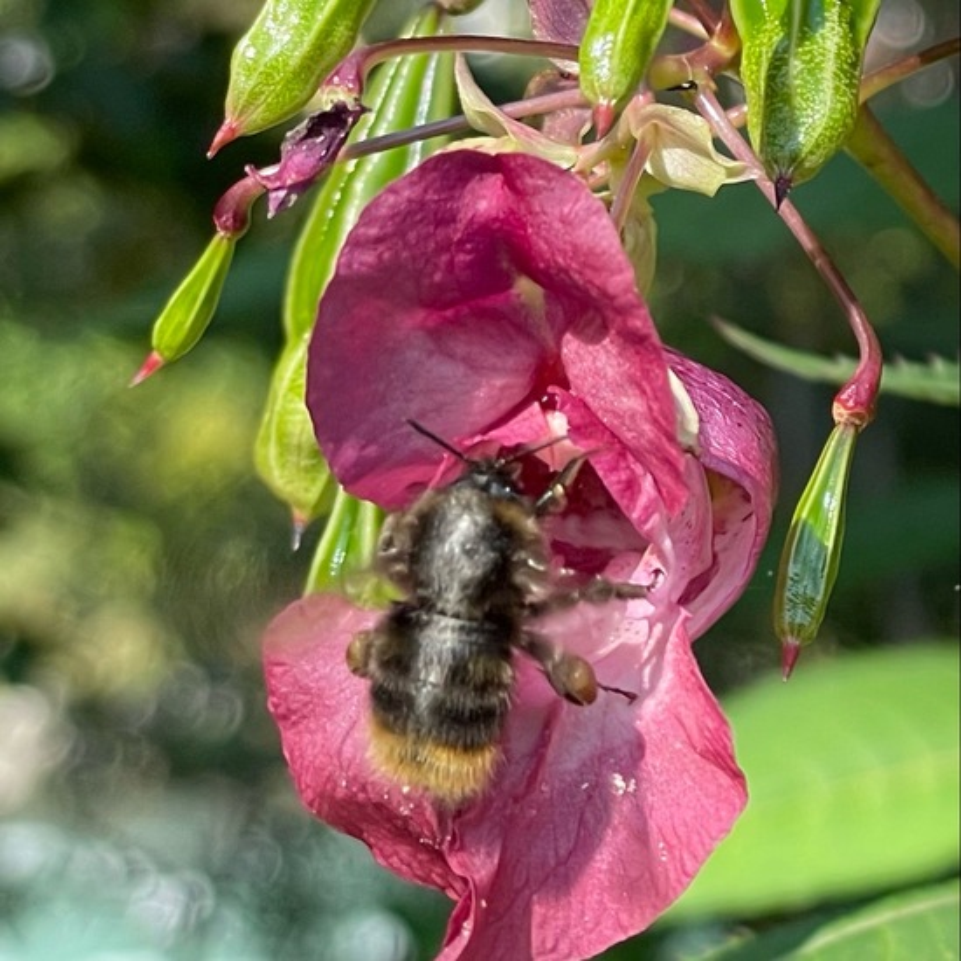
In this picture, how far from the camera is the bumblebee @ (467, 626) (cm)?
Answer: 12.3 centimeters or so.
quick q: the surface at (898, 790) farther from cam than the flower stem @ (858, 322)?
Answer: Yes.
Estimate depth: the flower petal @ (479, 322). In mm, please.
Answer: Somewhere near 126 millimeters.
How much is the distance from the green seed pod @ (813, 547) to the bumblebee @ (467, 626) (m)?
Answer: approx 0.017 meters
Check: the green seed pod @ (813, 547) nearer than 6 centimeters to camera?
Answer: No.
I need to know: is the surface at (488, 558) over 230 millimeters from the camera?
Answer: No.
